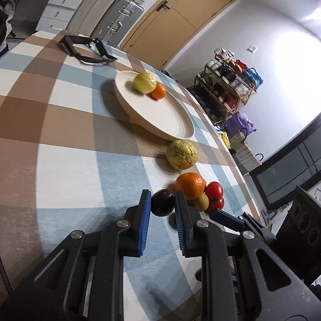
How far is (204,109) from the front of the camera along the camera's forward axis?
188.7cm

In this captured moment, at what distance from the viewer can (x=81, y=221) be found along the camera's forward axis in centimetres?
12.5

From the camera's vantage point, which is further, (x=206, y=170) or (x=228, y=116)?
(x=228, y=116)

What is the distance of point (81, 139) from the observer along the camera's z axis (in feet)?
0.58

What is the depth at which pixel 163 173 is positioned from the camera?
24.8 cm

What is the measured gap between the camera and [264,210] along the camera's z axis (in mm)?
2207

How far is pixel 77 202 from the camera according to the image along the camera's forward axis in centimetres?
13.4

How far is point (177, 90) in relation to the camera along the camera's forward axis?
2.091 ft

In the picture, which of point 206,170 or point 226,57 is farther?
point 226,57

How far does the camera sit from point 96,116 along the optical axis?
218 mm

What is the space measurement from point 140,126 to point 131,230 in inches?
9.03

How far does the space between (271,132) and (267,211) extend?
1510mm

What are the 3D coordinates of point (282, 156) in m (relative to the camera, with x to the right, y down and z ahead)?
(2.113, -0.053, 2.004)

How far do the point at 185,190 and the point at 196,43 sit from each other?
3286 mm

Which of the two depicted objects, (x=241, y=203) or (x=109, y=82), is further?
(x=241, y=203)

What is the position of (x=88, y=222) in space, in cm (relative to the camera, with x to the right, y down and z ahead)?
(-7.1, 6.2, 12.9)

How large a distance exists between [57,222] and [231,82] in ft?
6.89
